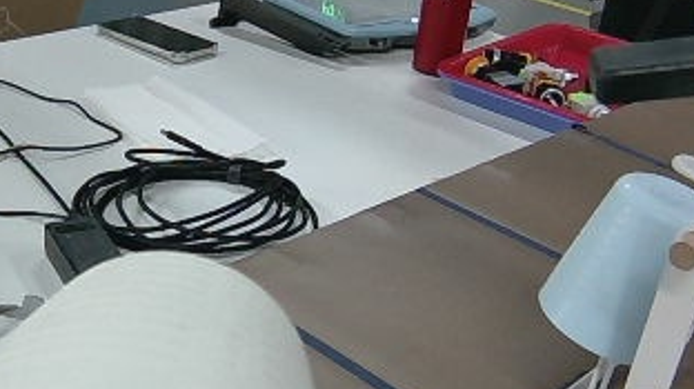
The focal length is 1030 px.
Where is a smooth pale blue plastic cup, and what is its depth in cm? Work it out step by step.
Location: (597, 296)
Endpoints: (577, 342), (666, 178)
Size in the image = √((666 - 577)² + (342 - 178)²) = 187 px
Real size ≈ 9.7 cm
Depth = focal length × real size / size in the image = 1030 × 9.7 / 187 = 53.4 cm
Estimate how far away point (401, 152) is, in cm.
113.6
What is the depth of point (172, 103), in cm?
119.8
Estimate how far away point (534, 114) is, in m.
1.21
